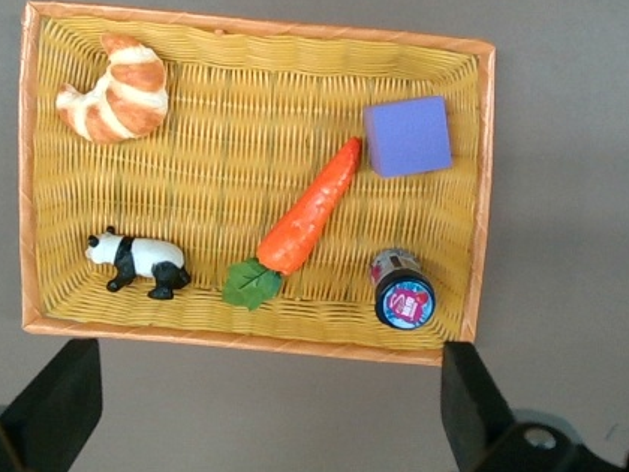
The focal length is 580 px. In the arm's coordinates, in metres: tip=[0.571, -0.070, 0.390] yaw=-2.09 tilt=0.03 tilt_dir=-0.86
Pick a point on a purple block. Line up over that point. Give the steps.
Purple block: pixel (408, 134)
Spot straight below the gripper: (293, 197)
Error right in the picture: about 0.098 m
Error up in the picture: about 0.061 m
Picture right, in the arm's axes = (cos(yaw), sin(yaw)) = (cos(-2.09), sin(-2.09)) = (-0.496, -0.868)
Picture up, in the arm's axes = (-sin(yaw), cos(yaw)) = (0.868, -0.496)
Move = error right * picture right + error up * picture up = 0.098 * (-0.496, -0.868) + 0.061 * (0.868, -0.496) = (0.004, -0.115) m
Goal = tip + move = (0.571, -0.070) + (0.004, -0.115) = (0.575, -0.185) m
Length of the move = sqrt(0.004^2 + (-0.115)^2) = 0.115 m
Already lined up (within 0.02 m)? 0.115 >= 0.02, so no
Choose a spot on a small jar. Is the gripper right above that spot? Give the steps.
Small jar: pixel (403, 291)
Spot straight below the gripper: (293, 197)
Error right in the picture: about 0.090 m
Error up in the picture: about -0.067 m
Picture right, in the arm's axes = (cos(yaw), sin(yaw)) = (cos(-2.09), sin(-2.09)) = (-0.496, -0.868)
Picture up, in the arm's axes = (-sin(yaw), cos(yaw)) = (0.868, -0.496)
Move = error right * picture right + error up * picture up = 0.090 * (-0.496, -0.868) + (-0.067) * (0.868, -0.496) = (-0.103, -0.045) m
Goal = tip + move = (0.571, -0.070) + (-0.103, -0.045) = (0.468, -0.115) m
Length of the move = sqrt((-0.103)^2 + (-0.045)^2) = 0.112 m
Lined up (within 0.02 m)? 0.112 >= 0.02, so no
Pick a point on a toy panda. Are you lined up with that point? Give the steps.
Toy panda: pixel (138, 258)
Spot straight below the gripper: (293, 197)
Error right in the picture: about -0.141 m
Error up in the picture: about -0.048 m
Picture right, in the arm's axes = (cos(yaw), sin(yaw)) = (cos(-2.09), sin(-2.09)) = (-0.496, -0.868)
Picture up, in the arm's axes = (-sin(yaw), cos(yaw)) = (0.868, -0.496)
Move = error right * picture right + error up * picture up = -0.141 * (-0.496, -0.868) + (-0.048) * (0.868, -0.496) = (0.028, 0.146) m
Goal = tip + move = (0.571, -0.070) + (0.028, 0.146) = (0.599, 0.076) m
Length of the move = sqrt(0.028^2 + 0.146^2) = 0.149 m
Lined up (within 0.02 m)? 0.149 >= 0.02, so no
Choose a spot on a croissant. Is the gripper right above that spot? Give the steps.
Croissant: pixel (128, 104)
Spot straight below the gripper: (293, 197)
Error right in the picture: about -0.138 m
Error up in the picture: about 0.090 m
Picture right, in the arm's axes = (cos(yaw), sin(yaw)) = (cos(-2.09), sin(-2.09)) = (-0.496, -0.868)
Picture up, in the arm's axes = (-sin(yaw), cos(yaw)) = (0.868, -0.496)
Move = error right * picture right + error up * picture up = -0.138 * (-0.496, -0.868) + 0.090 * (0.868, -0.496) = (0.147, 0.075) m
Goal = tip + move = (0.571, -0.070) + (0.147, 0.075) = (0.718, 0.005) m
Length of the move = sqrt(0.147^2 + 0.075^2) = 0.165 m
Lined up (within 0.02 m)? 0.165 >= 0.02, so no
